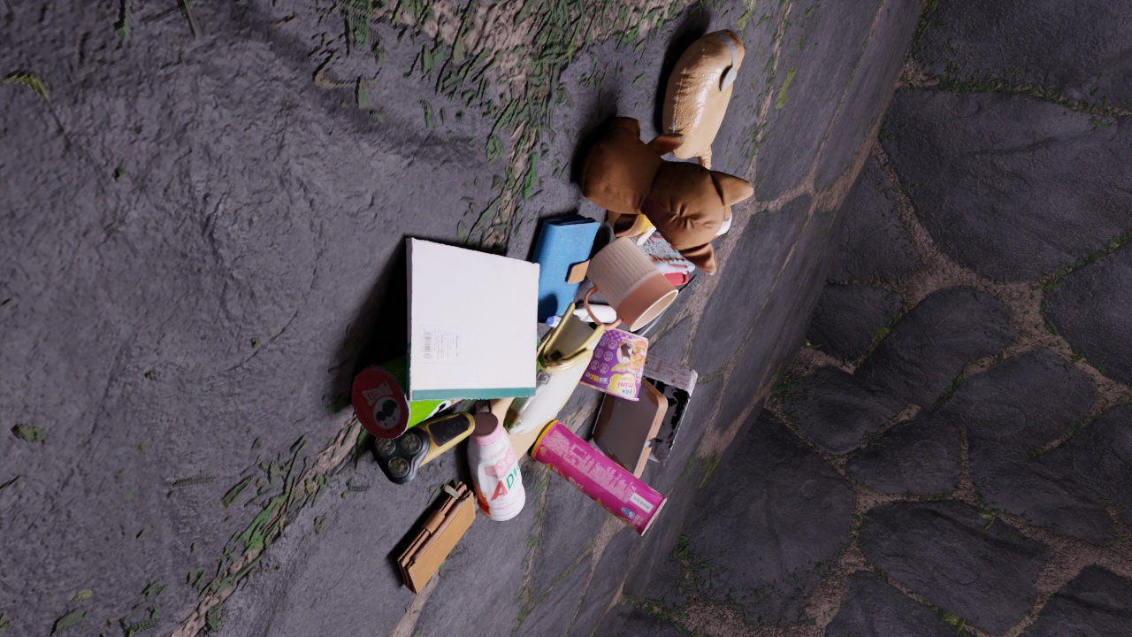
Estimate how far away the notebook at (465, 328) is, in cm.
81.7
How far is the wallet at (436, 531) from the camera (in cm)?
106.3
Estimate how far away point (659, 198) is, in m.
0.90
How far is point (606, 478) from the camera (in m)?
1.21
